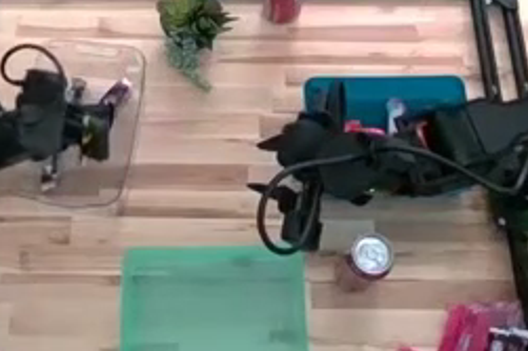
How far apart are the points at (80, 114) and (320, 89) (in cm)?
34.5
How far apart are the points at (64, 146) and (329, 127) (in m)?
0.372
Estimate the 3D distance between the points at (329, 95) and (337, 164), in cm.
14.8
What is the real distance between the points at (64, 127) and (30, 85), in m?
0.072
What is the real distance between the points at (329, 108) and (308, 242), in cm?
15.2
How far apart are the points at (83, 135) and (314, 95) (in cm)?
31.6
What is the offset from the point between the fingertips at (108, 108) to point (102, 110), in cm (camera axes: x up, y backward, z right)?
-0.3, 2.1, -0.6
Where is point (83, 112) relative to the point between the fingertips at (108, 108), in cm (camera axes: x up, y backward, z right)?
-0.4, 7.3, -2.3
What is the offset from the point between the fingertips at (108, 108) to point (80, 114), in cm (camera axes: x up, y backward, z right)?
-0.7, 7.7, -2.5
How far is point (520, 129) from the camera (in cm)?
63.8
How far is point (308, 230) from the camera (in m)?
0.711
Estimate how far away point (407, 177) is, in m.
0.642
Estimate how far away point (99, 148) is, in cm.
87.6
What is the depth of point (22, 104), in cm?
96.3
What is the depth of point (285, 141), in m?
0.702
